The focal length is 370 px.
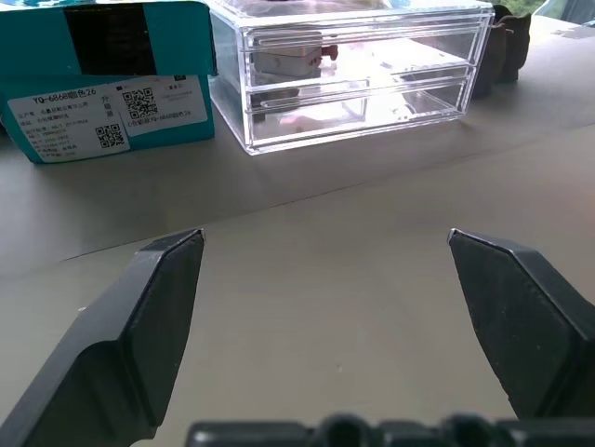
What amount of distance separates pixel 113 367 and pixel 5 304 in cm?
18.0

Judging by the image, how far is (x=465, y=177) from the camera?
0.927ft

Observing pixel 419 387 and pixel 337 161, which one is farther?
pixel 337 161

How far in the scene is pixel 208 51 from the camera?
10.74 inches

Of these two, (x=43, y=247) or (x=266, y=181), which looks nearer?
(x=43, y=247)

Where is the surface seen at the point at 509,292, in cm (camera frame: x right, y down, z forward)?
(4.5, 1.5, 7.7)

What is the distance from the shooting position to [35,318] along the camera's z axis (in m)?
0.184

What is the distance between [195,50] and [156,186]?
105 millimetres

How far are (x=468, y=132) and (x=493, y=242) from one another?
0.956 ft

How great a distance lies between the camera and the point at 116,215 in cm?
24.6

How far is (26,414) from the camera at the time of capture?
51 millimetres

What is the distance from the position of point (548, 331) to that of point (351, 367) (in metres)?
0.108

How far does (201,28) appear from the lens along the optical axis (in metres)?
0.263

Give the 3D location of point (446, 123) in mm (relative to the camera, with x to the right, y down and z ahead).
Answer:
(144, -98, 352)

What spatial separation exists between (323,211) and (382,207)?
42mm

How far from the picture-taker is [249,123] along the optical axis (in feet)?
0.945

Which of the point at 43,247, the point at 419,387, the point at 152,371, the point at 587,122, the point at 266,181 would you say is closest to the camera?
the point at 152,371

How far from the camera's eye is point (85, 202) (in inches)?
10.09

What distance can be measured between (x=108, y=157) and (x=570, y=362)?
325 mm

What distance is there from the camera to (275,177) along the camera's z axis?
0.281 meters

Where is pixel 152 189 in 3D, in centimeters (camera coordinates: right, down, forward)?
(-10.6, -2.6, 26.7)

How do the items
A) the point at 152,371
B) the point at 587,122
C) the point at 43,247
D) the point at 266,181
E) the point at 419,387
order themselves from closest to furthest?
the point at 152,371 → the point at 419,387 → the point at 43,247 → the point at 266,181 → the point at 587,122

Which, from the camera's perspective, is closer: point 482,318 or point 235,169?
point 482,318
